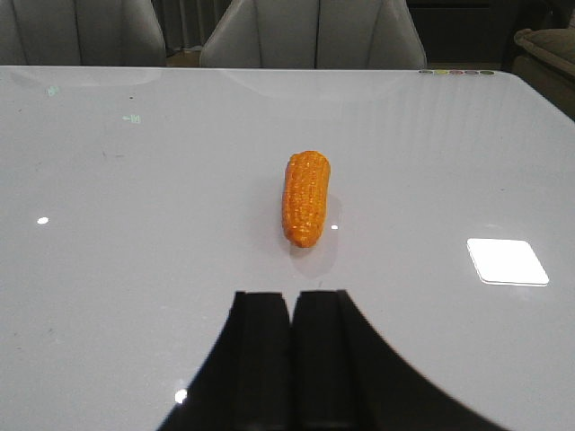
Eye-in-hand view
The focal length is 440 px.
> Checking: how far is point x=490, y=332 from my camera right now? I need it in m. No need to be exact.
~0.31 m.
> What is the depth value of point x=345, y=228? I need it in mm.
~421 mm.
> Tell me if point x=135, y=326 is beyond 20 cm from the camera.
Yes.
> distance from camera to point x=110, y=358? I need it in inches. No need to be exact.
~12 in.
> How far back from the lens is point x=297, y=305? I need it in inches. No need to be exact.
~4 in.
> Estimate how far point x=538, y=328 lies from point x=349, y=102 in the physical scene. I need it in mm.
~475 mm.
